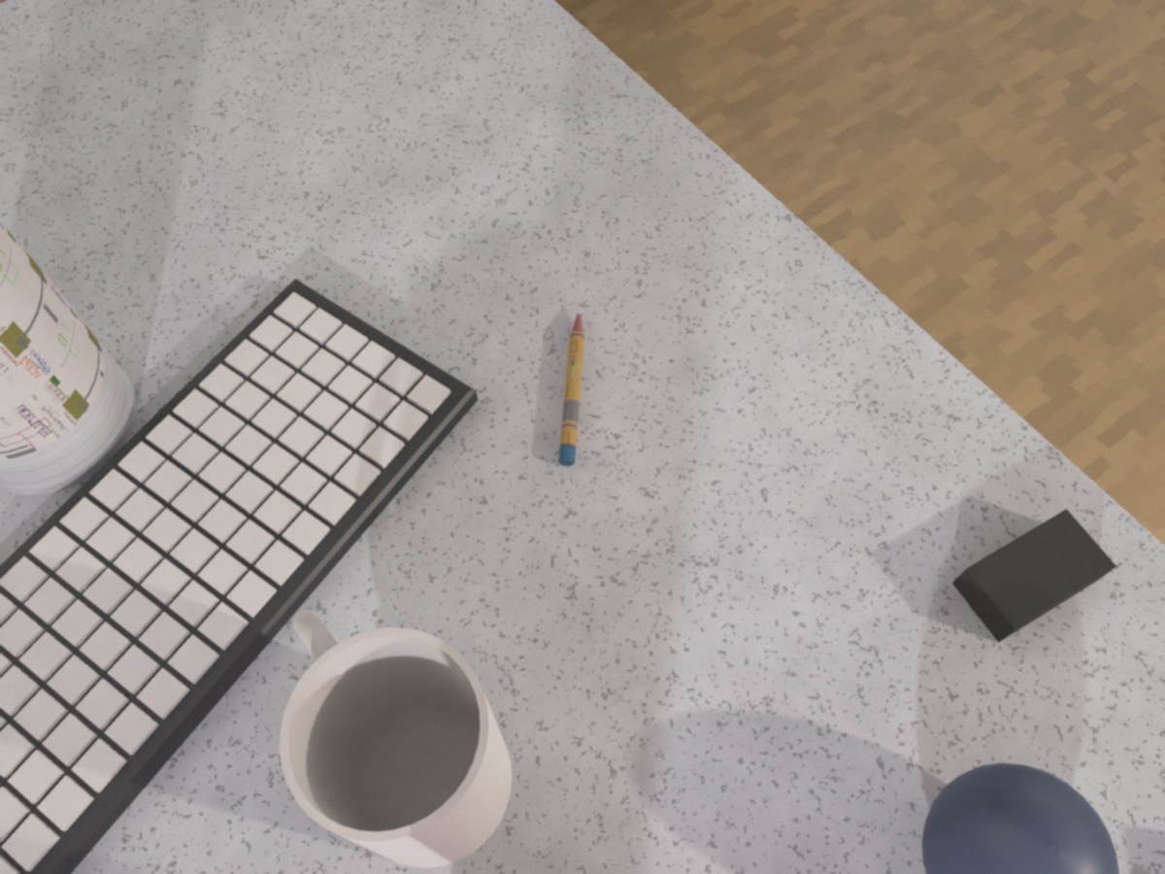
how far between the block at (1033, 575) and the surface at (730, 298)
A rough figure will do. 0.22 meters
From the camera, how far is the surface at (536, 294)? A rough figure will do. 0.56 meters
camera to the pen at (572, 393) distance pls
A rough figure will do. 0.52 meters
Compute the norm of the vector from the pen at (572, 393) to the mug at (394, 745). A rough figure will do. 0.20 meters
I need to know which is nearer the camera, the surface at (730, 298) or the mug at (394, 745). the mug at (394, 745)
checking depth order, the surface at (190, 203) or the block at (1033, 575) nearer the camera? the block at (1033, 575)
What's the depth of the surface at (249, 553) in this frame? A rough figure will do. 0.47 meters
